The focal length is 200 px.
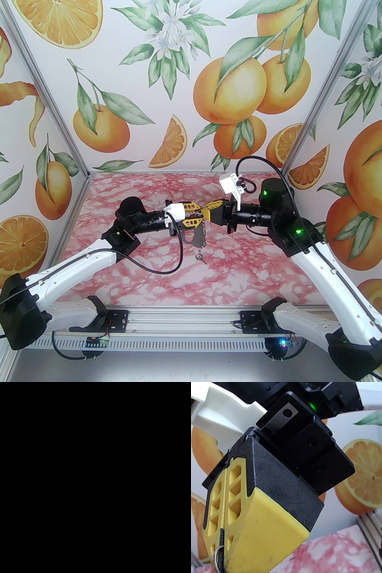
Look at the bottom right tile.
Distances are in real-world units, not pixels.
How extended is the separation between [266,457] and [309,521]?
40 millimetres

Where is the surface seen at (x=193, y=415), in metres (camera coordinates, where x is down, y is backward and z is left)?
(-0.039, -0.107, 0.055)

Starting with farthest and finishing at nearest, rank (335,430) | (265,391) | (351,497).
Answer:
1. (351,497)
2. (335,430)
3. (265,391)

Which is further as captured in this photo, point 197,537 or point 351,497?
point 197,537

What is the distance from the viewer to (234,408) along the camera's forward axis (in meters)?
0.131

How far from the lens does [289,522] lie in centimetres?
8.5

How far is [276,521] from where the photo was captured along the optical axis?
3.23 inches

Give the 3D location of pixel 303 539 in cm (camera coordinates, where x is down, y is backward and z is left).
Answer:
(2.8, -8.8, -0.8)

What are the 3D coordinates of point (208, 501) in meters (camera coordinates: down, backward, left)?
(0.015, -0.117, 0.049)

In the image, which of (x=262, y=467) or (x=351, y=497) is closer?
(x=262, y=467)

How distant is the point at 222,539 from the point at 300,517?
0.126 feet

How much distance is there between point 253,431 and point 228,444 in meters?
0.038

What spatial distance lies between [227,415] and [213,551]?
0.094 meters

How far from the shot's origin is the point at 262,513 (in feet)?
0.261

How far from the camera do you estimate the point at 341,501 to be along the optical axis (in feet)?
2.271

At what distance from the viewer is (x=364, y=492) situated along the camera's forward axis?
0.683 m

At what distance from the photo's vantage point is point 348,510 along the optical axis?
2.309ft

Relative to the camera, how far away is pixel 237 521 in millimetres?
80

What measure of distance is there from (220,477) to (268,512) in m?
0.050

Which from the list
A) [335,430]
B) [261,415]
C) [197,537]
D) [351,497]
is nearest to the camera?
[261,415]

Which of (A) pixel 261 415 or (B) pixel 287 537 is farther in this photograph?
(A) pixel 261 415

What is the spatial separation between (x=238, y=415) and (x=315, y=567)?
0.539 meters

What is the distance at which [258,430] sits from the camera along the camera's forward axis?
125 millimetres
